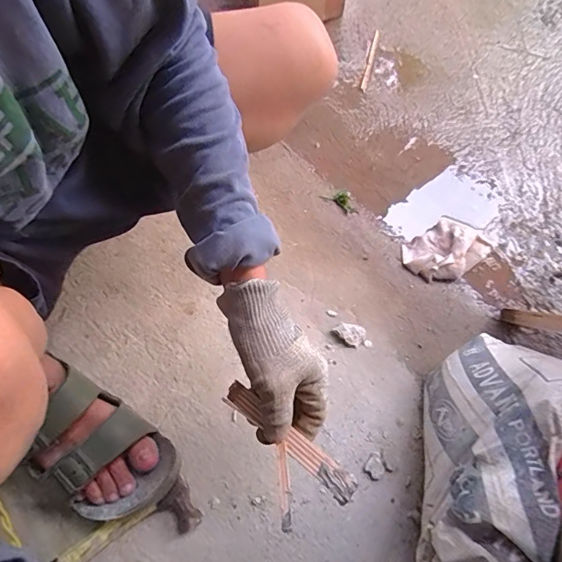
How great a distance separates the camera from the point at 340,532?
1.644 feet

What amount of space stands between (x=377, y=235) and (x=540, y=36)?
2.004 feet

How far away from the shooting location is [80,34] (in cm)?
27.6

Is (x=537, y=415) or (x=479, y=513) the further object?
(x=537, y=415)

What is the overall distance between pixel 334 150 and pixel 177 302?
0.422 meters

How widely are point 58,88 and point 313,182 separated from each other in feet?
1.761

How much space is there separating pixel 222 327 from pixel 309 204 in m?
0.281

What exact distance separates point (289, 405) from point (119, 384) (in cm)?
28.3

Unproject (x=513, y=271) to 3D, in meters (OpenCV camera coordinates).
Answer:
(0.395, -0.016, 0.718)

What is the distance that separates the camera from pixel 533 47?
0.889 metres

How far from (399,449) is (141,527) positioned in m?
0.331

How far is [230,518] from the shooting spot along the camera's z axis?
19.41 inches

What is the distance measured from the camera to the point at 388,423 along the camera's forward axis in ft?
1.887

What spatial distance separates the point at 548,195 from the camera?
2.509 feet

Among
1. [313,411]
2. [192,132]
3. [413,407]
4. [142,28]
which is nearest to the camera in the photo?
[142,28]

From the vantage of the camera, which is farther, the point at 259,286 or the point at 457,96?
the point at 457,96

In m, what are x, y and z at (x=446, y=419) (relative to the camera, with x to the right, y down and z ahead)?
(0.192, 0.161, 0.491)

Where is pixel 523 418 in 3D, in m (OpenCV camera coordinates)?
(0.235, 0.134, 0.409)

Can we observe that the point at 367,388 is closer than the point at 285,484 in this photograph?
No

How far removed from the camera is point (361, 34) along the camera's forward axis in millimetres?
888

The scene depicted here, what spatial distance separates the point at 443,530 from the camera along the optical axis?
15.06 inches

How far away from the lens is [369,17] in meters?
0.897

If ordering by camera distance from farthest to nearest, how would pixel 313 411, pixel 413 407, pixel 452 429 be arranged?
pixel 413 407
pixel 452 429
pixel 313 411
